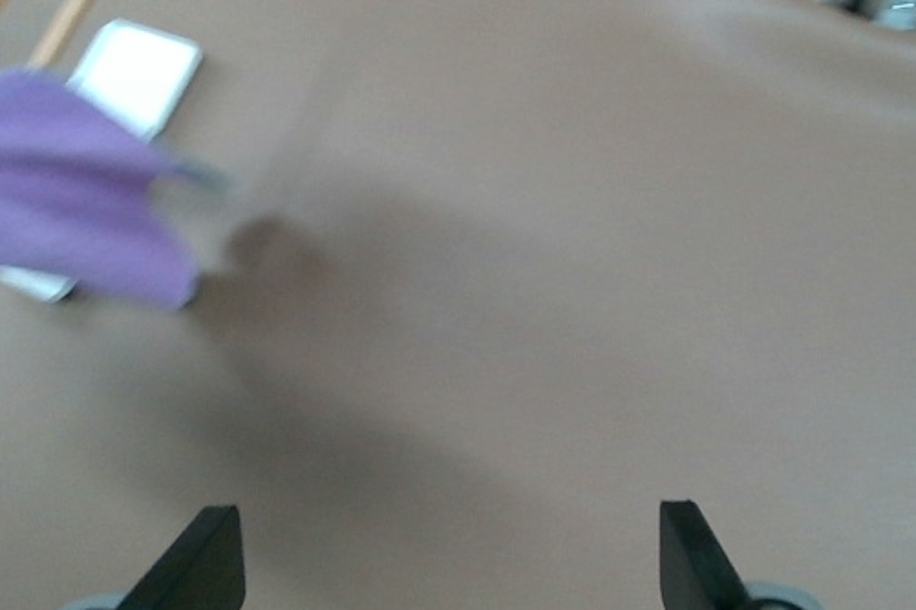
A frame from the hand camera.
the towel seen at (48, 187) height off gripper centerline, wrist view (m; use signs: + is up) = 0.07
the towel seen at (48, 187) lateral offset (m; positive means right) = -0.23
